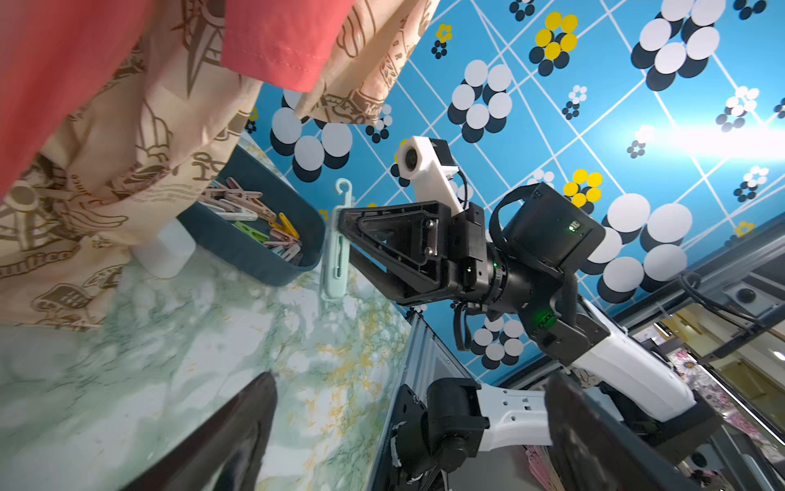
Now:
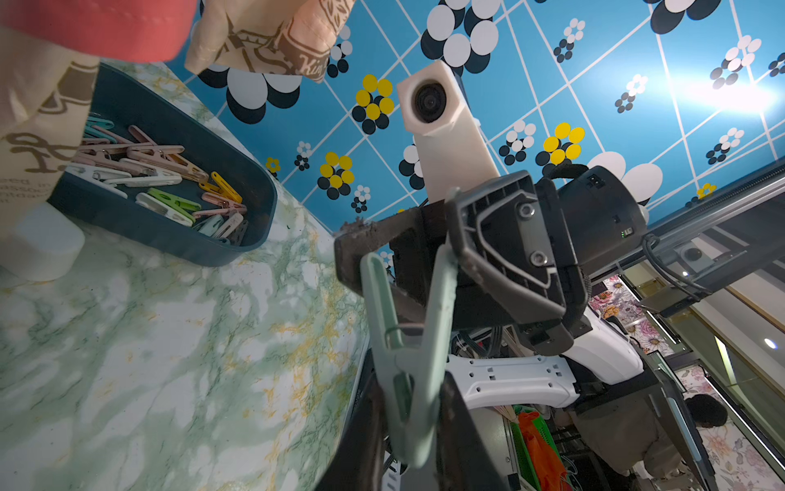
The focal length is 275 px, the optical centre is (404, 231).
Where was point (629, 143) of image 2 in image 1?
[649, 184]
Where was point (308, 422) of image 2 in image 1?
[342, 442]
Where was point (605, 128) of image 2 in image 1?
[621, 173]
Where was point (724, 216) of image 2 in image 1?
[772, 253]
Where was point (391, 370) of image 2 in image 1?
moved
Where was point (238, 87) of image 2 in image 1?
[302, 154]
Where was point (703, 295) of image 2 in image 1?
[758, 330]
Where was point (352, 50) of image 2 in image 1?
[392, 122]
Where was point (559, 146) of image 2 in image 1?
[579, 190]
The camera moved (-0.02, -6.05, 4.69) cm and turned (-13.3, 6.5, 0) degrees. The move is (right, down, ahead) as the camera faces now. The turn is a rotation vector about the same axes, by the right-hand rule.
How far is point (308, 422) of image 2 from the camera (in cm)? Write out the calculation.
In image 1: (342, 442)
Lens distortion: small, but non-square pixels can throw off triangulation
Depth ≈ 35.7 cm
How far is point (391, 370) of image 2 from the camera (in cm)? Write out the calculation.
In image 1: it moved, so can't triangulate
Depth ≈ 8.3 cm
